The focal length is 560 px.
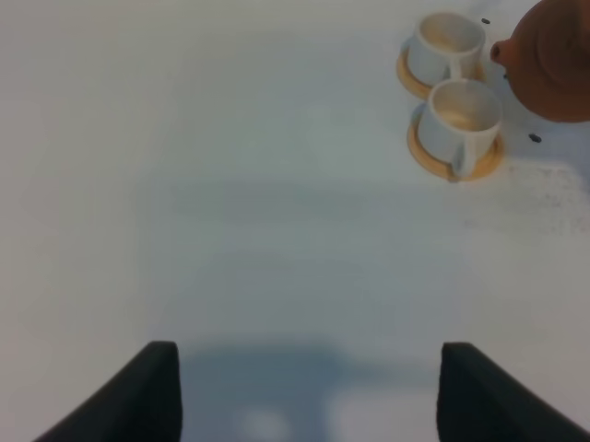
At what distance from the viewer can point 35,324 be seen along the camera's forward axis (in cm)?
34.0

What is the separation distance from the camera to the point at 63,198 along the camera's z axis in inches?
15.31

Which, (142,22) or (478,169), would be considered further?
(142,22)

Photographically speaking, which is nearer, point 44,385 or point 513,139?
point 44,385

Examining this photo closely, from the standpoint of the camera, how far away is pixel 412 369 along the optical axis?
13.18 inches

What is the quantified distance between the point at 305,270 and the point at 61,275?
0.509 ft

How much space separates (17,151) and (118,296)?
14.4 centimetres

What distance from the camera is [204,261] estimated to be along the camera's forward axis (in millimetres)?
367

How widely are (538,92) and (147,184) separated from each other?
26.5cm

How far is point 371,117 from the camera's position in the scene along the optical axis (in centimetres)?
44.2

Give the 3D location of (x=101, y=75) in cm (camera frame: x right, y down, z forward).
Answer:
(-15.3, -11.4, 45.2)

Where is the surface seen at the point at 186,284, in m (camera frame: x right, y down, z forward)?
(-0.068, 0.042, 0.358)

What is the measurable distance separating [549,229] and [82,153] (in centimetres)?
33.6

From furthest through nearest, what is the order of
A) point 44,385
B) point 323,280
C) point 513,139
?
point 513,139
point 323,280
point 44,385

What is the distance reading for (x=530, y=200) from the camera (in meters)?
0.405

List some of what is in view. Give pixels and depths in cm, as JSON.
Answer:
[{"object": "white table", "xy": [231, 183], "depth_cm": 40.1}]

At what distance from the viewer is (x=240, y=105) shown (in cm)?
44.2

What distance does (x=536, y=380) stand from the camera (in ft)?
1.097
